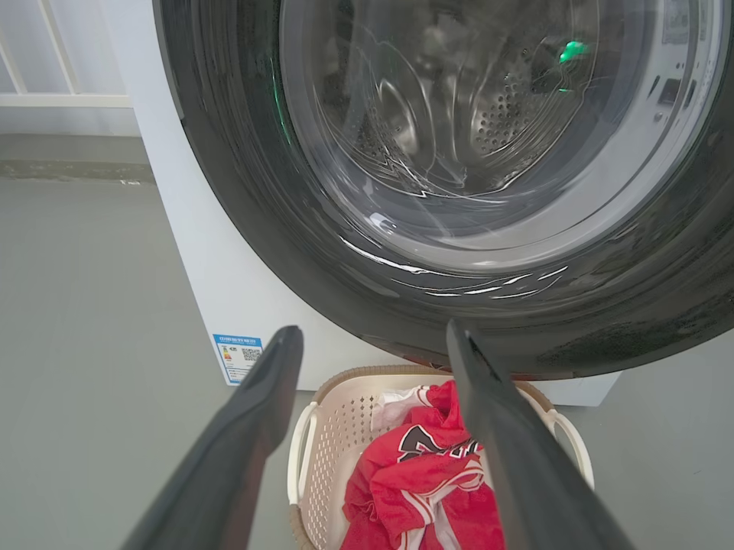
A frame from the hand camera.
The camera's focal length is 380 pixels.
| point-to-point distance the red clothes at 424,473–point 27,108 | 1260 mm |
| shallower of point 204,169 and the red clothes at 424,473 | point 204,169 |
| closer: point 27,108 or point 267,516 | point 267,516 |
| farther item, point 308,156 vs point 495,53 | point 308,156 |
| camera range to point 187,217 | 393 mm |
